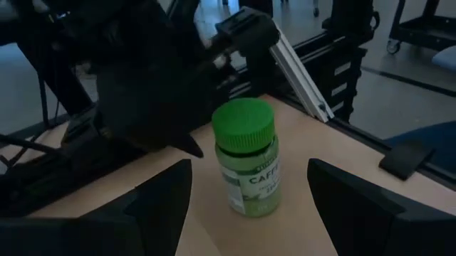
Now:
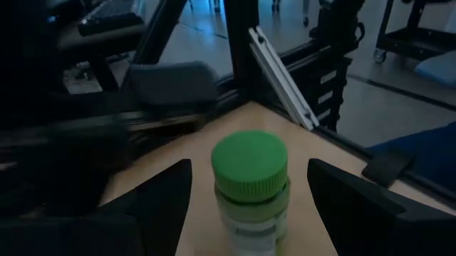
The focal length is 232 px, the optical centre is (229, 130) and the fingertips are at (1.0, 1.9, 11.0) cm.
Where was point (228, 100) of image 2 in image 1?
[240, 93]
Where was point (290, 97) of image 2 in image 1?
[304, 88]
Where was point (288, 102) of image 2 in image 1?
[302, 93]
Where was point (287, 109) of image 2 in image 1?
[301, 101]
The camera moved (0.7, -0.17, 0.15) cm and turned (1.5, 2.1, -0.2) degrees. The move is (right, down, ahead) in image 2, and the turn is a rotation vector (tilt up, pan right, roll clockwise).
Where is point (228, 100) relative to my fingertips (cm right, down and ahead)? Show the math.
In image 1: (240, 93)
Lens distortion: small
Corrected for the turn = (240, 93) rotated by (-1.5, -2.1, 0.2) degrees = (232, 99)
Parallax in x = 232 - 228 = 4 px, too small to triangulate
Depth: about 33.0 cm
Right of the camera = (x - centre x) * depth / focal length = (228 - 229) * 33.0 / 232 = -0.1 cm
Down from the camera = (y - centre y) * depth / focal length = (100 - 130) * 33.0 / 232 = -4.3 cm
From the fingertips = (right, down, depth) - fingertips = (-0.1, -4.3, 33.0) - (1.0, 1.9, 11.0) = (-1.1, -6.2, 22.0) cm
Would the fingertips close on that exact spot? no
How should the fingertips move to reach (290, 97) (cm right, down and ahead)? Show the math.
In image 1: (304, 88)
Lens distortion: small
Corrected for the turn = (304, 88) rotated by (-1.5, -2.1, 0.2) degrees = (295, 95)
Parallax in x = 295 - 290 = 5 px, too small to triangulate
Depth: about 28.5 cm
Right of the camera = (x - centre x) * depth / focal length = (290 - 229) * 28.5 / 232 = 7.5 cm
Down from the camera = (y - centre y) * depth / focal length = (97 - 130) * 28.5 / 232 = -4.1 cm
From the fingertips = (right, down, depth) - fingertips = (7.5, -4.1, 28.5) - (1.0, 1.9, 11.0) = (6.5, -6.0, 17.5) cm
Would the fingertips close on that exact spot? no
